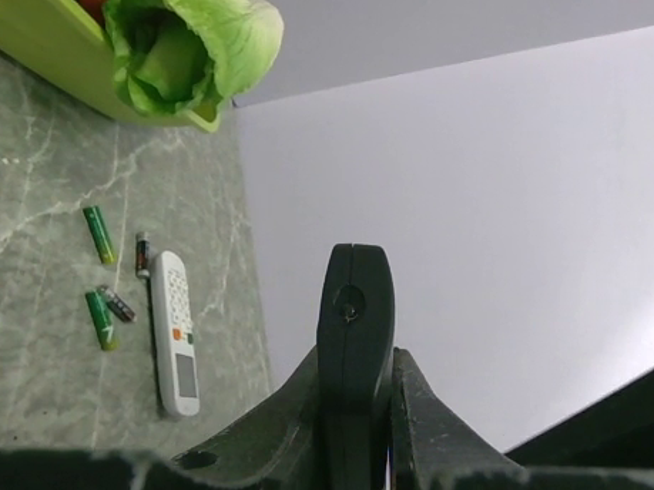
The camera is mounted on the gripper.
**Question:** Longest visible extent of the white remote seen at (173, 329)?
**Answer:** about 14.3cm

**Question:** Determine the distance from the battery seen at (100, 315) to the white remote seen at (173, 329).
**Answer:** about 8.2cm

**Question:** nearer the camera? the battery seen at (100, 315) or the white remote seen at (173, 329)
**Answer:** the battery

